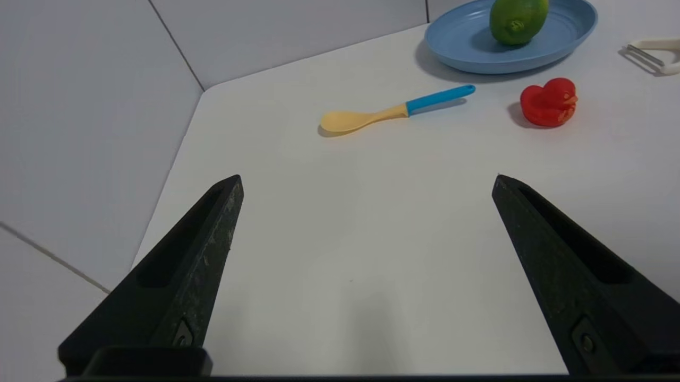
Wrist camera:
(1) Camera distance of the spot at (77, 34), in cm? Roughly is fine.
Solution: Approximately 34cm.
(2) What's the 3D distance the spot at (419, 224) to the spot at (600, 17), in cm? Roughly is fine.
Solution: Approximately 39cm.
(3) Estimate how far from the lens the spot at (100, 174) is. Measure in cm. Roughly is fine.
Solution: Approximately 33cm.
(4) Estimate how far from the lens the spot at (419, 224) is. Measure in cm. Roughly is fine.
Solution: Approximately 29cm.
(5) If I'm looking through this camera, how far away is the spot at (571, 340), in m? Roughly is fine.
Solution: Approximately 0.08m.
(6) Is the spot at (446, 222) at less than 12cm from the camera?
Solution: No.
